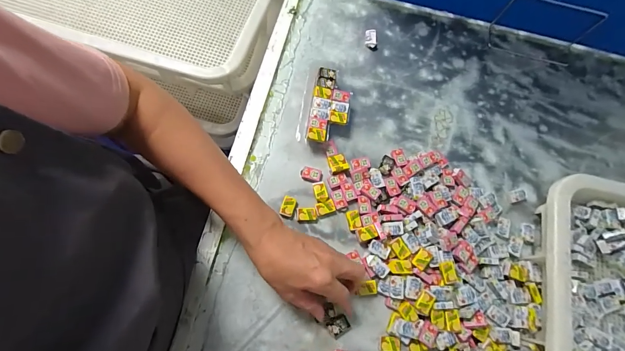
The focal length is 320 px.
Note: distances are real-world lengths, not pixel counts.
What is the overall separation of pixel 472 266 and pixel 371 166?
0.617ft

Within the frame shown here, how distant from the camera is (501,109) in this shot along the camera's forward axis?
520mm

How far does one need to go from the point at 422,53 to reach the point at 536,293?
39.7 centimetres

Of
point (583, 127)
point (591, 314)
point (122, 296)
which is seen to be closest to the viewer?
point (122, 296)

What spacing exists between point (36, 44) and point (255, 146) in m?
0.269

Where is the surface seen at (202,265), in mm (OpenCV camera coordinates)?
(-139, 114, 403)

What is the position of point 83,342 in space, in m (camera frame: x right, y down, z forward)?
(-0.156, 0.114, 0.216)

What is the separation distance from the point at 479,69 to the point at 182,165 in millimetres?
499

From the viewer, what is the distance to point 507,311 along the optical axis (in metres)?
0.409

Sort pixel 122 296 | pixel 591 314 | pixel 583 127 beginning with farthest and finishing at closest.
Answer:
pixel 583 127 → pixel 591 314 → pixel 122 296

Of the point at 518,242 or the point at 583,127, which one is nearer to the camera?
the point at 518,242

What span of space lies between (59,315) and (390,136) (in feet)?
1.402

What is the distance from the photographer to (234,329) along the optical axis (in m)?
0.389

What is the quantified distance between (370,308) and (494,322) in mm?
157

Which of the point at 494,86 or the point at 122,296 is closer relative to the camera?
the point at 122,296

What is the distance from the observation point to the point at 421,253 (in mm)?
415

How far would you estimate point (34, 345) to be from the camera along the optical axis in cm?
19.4

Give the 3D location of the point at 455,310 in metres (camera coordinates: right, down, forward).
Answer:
(0.180, 0.170, 0.400)

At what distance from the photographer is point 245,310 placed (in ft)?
1.308

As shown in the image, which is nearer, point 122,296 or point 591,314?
point 122,296

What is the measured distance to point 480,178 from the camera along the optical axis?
1.569 feet

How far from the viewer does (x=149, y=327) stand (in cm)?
26.9

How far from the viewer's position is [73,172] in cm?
22.8
